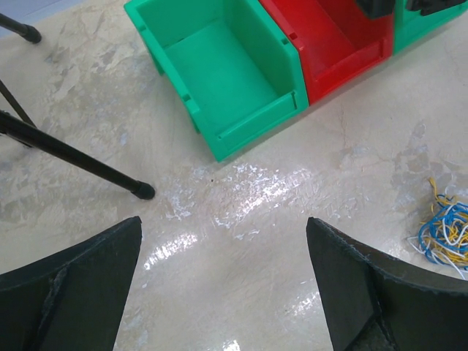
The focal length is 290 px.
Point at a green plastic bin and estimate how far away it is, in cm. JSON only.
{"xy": [231, 65], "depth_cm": 35.6}
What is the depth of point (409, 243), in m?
0.317
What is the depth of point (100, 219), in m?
0.320
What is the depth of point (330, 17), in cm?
36.8
